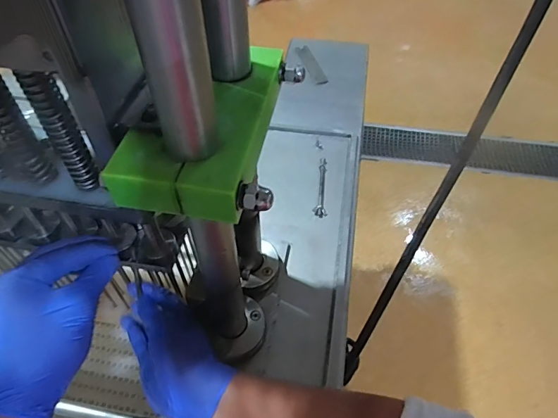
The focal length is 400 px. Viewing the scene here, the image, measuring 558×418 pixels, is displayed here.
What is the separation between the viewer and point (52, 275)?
0.324m

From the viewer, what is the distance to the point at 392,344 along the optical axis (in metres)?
1.459

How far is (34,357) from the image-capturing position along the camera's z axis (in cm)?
28.9

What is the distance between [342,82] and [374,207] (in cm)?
153.3

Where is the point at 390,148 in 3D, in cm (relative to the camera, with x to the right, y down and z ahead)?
(63.6, -34.7, 230.3)

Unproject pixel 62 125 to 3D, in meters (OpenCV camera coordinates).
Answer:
(-0.167, -0.064, 0.311)

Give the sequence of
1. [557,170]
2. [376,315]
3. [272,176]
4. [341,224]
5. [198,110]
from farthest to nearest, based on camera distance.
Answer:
[557,170], [272,176], [341,224], [376,315], [198,110]

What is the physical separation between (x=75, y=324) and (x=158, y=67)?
0.688ft

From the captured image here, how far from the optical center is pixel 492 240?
5.743 feet

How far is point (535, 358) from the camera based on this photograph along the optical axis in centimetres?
143.6

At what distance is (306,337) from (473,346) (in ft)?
4.093

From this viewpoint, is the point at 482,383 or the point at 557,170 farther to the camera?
the point at 557,170

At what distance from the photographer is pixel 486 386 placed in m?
1.395

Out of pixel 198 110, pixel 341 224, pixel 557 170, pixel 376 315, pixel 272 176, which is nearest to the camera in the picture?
pixel 198 110

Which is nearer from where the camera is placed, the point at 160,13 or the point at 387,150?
the point at 160,13

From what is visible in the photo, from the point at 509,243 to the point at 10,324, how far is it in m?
1.881

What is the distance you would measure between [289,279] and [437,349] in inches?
45.41

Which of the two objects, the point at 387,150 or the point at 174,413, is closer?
the point at 174,413

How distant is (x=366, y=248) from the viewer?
178.7cm

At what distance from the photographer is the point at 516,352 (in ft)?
4.773

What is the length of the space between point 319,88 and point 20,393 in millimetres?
738

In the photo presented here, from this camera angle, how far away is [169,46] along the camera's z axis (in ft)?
0.674

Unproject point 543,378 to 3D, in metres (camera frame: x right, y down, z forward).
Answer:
(0.913, 0.585, 1.396)
